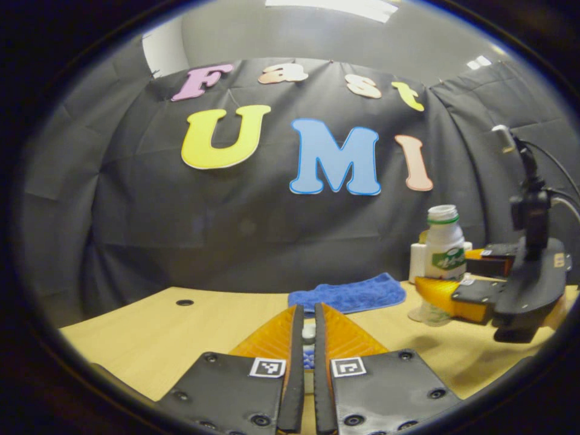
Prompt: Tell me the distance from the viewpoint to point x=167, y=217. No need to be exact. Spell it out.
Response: Six hundred six millimetres

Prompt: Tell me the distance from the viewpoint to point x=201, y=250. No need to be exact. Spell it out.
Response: Six hundred fifteen millimetres

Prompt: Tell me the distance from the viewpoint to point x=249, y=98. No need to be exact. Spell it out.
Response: Six hundred seventy-five millimetres

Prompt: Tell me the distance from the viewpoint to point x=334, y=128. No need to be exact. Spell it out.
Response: Six hundred seventy-nine millimetres

